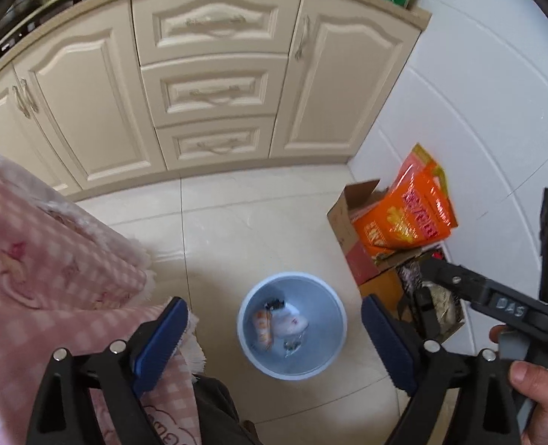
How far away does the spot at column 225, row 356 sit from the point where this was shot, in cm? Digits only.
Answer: 62.5
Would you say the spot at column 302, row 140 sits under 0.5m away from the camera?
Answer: no
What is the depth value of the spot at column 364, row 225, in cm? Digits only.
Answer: 75.2
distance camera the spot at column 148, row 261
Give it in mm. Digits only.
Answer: 348
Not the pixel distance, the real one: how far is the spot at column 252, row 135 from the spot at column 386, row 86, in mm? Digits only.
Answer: 529
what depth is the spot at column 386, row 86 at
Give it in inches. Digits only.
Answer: 25.8
